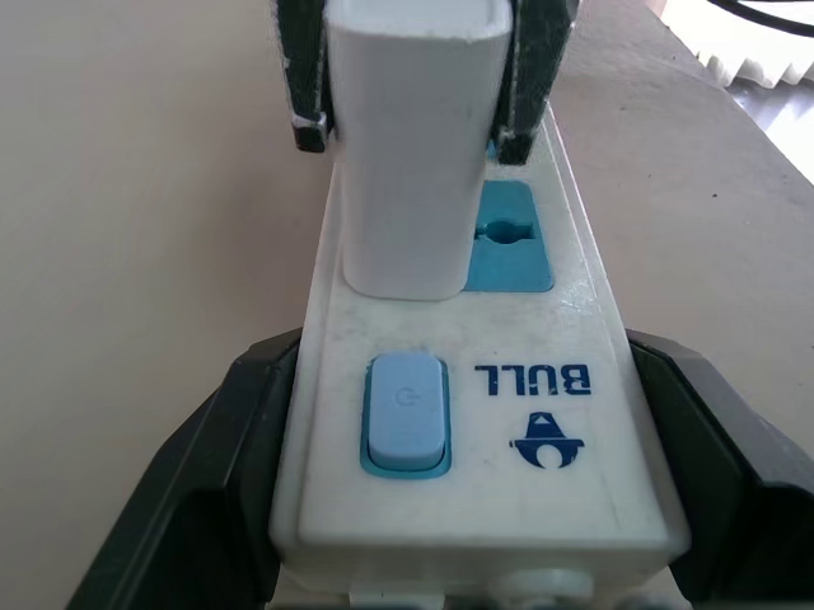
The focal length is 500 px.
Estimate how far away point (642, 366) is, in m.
0.087
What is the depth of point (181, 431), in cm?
6.7
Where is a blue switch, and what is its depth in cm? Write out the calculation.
Pixel: (405, 432)
Opposite edges: (406, 351), (406, 477)
Size in the image = 477 − 351 = 126 px
Real size ≈ 2.0 cm
Distance from the camera = focal length × real size ÷ size in the image = 500 × 2.0 ÷ 126 = 7.9 cm
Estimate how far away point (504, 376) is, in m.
0.085
